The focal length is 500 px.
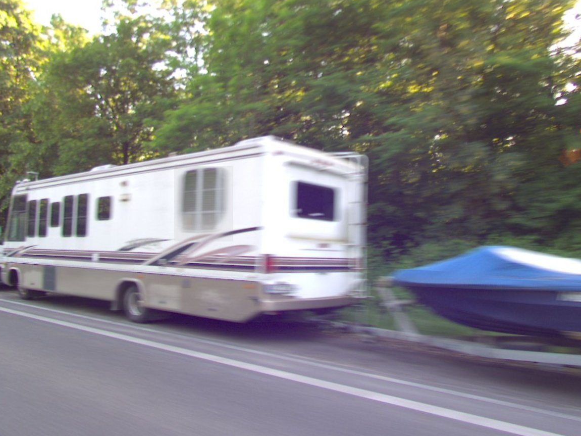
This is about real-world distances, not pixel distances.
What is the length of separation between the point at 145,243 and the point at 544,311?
6.85 meters

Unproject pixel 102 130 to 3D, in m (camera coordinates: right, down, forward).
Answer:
(-9.35, -4.23, 25.04)

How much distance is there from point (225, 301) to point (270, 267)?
102 cm

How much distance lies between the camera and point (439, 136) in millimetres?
14245

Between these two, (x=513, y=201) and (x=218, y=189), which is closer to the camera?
(x=218, y=189)

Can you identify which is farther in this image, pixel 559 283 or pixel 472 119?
pixel 472 119

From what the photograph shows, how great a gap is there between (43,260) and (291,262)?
765cm

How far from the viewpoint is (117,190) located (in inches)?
404

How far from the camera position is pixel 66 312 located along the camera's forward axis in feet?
37.0

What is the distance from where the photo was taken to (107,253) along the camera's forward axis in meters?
10.3

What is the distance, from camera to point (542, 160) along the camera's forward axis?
14904mm

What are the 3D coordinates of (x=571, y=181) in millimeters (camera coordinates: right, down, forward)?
(7644, -958, 13866)

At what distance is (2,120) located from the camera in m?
36.5

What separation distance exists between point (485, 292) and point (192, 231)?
4.85m

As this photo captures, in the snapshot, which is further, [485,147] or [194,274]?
[485,147]

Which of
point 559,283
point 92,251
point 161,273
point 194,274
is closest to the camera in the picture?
point 559,283

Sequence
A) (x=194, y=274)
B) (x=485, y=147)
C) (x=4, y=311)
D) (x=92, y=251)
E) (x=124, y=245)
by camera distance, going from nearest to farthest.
(x=194, y=274) → (x=124, y=245) → (x=92, y=251) → (x=4, y=311) → (x=485, y=147)

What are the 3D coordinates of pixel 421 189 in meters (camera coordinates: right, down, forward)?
(3.94, -0.83, 15.29)

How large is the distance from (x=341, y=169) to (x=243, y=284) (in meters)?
2.76

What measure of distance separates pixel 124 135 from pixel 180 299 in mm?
21468

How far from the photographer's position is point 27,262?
12969 millimetres

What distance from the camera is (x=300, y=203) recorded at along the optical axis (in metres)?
8.31

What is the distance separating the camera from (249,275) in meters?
7.58
